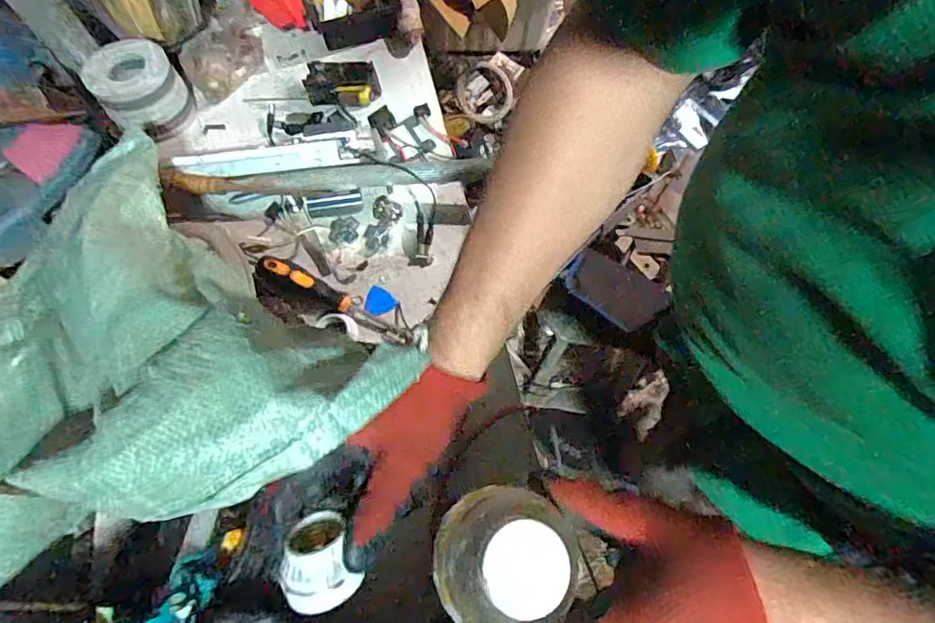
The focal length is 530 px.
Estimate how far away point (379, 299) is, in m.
0.578
